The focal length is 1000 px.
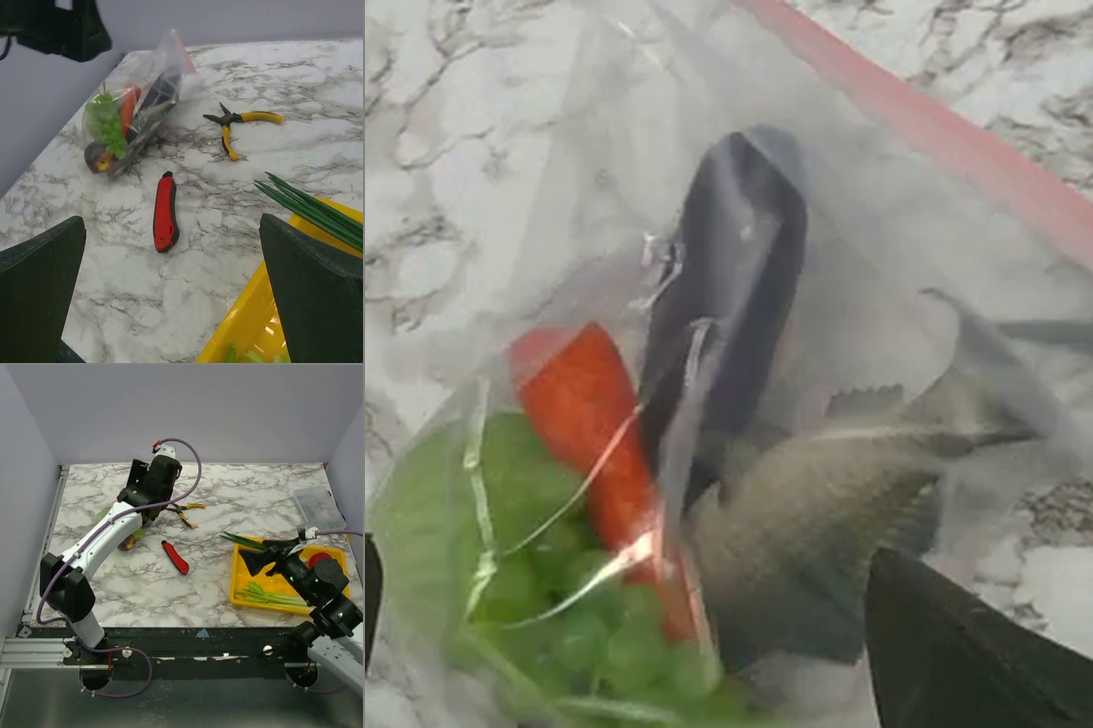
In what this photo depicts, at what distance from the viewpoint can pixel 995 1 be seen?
42.0 cm

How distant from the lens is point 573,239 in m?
0.455

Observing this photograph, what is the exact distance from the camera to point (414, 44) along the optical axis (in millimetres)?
514

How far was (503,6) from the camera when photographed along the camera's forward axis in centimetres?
50.1

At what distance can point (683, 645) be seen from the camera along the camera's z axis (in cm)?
28.2

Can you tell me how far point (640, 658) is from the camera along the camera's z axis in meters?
0.281

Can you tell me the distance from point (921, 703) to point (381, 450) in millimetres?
393

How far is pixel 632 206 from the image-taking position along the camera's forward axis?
1.474 ft

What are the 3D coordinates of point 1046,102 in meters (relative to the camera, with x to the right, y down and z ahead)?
(0.122, -0.100, 0.403)

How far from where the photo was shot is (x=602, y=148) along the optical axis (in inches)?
18.20

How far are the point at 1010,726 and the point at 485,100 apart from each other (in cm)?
45.8

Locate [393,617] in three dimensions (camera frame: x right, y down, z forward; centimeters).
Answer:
(-15.3, 11.5, 43.5)

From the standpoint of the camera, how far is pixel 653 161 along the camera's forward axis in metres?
0.452

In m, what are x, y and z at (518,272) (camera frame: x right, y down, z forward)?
(-0.098, -0.042, 0.460)
